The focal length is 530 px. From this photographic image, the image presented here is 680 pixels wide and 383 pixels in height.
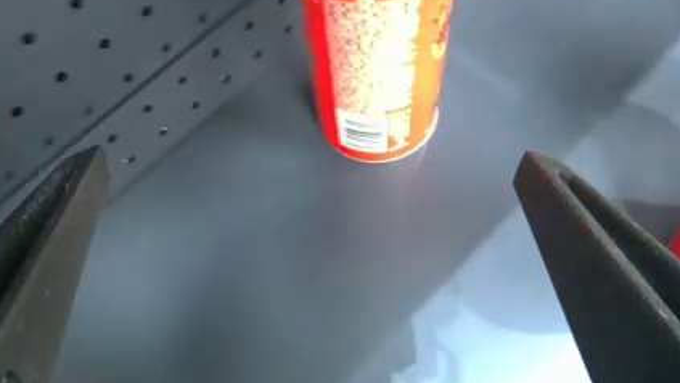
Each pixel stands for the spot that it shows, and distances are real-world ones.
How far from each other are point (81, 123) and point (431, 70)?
0.517 feet

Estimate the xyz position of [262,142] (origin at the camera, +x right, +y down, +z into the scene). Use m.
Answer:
(-0.041, -0.025, 0.269)

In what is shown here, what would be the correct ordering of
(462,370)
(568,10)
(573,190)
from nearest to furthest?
(573,190) → (462,370) → (568,10)

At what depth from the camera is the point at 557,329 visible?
0.756 ft

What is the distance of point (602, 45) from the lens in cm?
30.9

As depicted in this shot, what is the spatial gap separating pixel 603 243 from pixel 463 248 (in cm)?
14.6

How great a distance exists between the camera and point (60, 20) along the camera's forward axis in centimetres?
18.4

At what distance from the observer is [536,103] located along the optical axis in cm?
28.9

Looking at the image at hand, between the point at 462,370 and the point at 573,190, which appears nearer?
the point at 573,190

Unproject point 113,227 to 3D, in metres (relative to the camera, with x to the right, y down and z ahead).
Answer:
(-0.112, 0.018, 0.246)

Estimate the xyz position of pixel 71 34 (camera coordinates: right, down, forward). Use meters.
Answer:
(-0.104, -0.061, 0.192)

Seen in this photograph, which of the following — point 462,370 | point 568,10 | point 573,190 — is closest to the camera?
point 573,190

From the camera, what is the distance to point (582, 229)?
0.11 meters

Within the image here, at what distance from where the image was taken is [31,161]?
21.7 centimetres

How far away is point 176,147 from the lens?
0.876 ft

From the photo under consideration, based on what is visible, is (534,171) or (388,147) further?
(388,147)

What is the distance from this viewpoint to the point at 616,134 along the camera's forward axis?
0.929ft

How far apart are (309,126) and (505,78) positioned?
11.0 cm

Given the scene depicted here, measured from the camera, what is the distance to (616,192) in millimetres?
268

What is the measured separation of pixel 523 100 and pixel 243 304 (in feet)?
0.59

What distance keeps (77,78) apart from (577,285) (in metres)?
0.20
